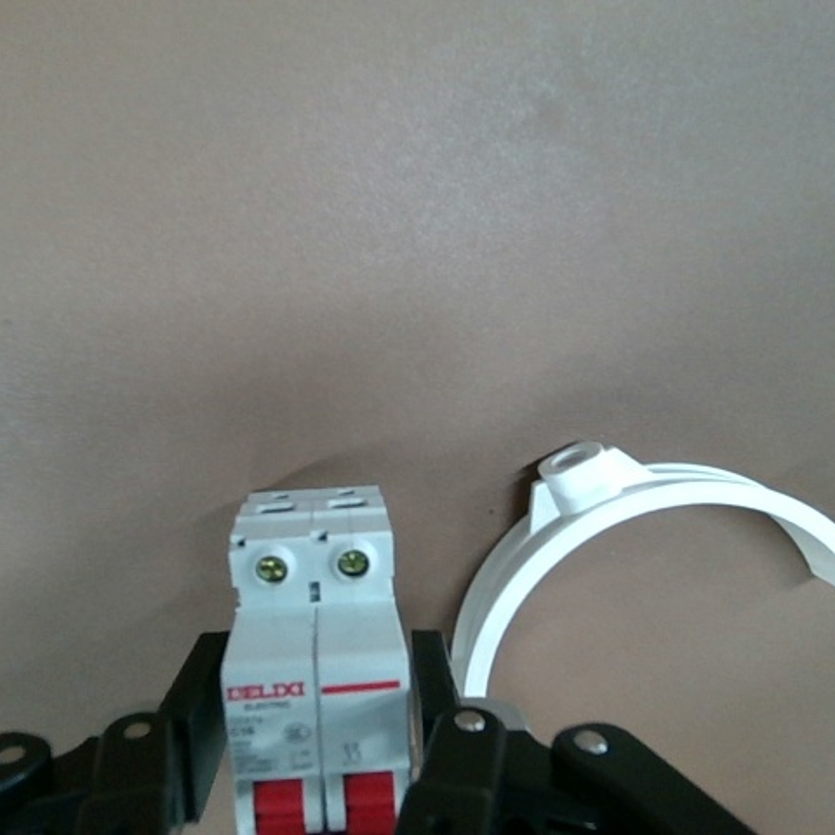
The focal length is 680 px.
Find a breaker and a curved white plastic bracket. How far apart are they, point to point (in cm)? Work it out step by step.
Breaker: at (315, 670), depth ≈ 12.9 cm
Curved white plastic bracket: at (594, 487), depth ≈ 17.2 cm
Difference in the image plane ≈ 7.5 cm
Depth difference = 17.2 − 12.9 = 4.3 cm
Straight-line distance = √(difference in the image plane² + depth difference²) = √(7.5² + 4.3²) = 8.6 cm
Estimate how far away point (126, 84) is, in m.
0.161
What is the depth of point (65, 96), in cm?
16.1
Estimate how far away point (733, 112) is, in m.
0.171
